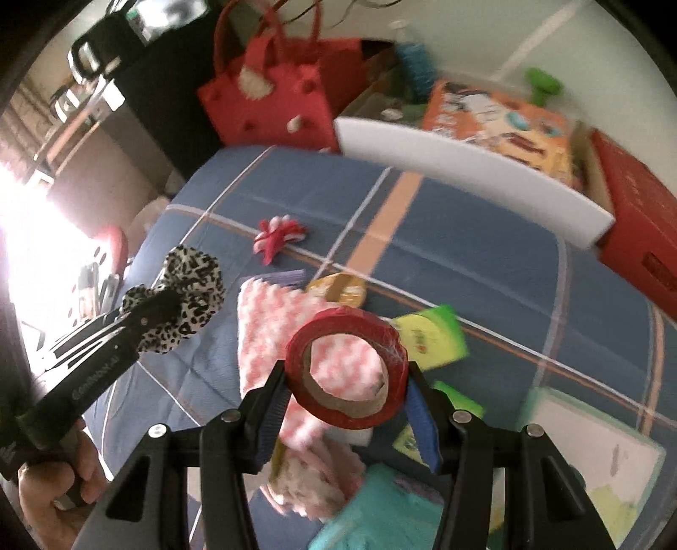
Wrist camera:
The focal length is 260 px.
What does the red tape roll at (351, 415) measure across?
About 53 millimetres, judging by the image.
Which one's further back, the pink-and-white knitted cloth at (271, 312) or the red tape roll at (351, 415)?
The pink-and-white knitted cloth is the more distant one.
